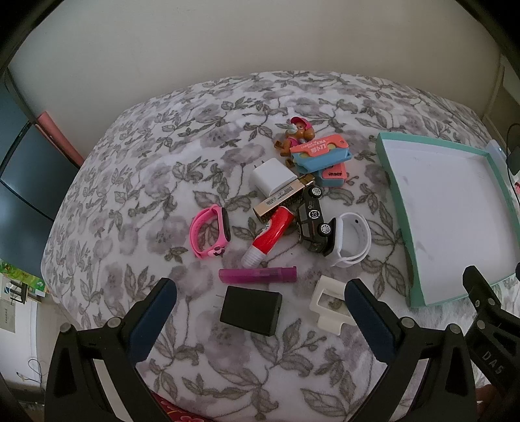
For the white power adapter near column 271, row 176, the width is 0.043 m.
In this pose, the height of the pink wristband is 0.018 m.
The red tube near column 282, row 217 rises 0.022 m from the table.
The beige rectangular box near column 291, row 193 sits 0.222 m from the camera.
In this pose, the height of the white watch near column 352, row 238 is 0.030 m.
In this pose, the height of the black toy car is 0.032 m.
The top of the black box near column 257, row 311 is 0.029 m above the table.
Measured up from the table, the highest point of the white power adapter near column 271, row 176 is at 0.025 m.
